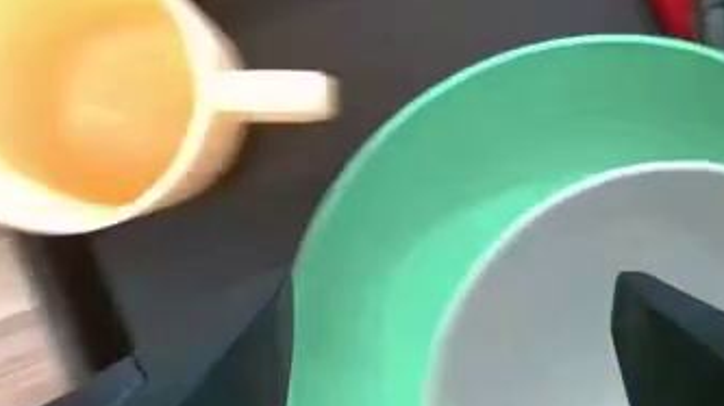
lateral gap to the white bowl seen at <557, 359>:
right: 5 cm
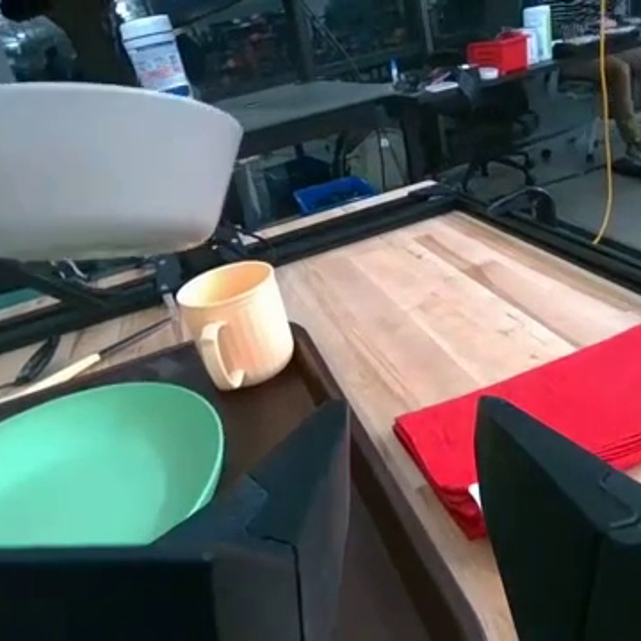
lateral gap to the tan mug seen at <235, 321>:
left: 11 cm
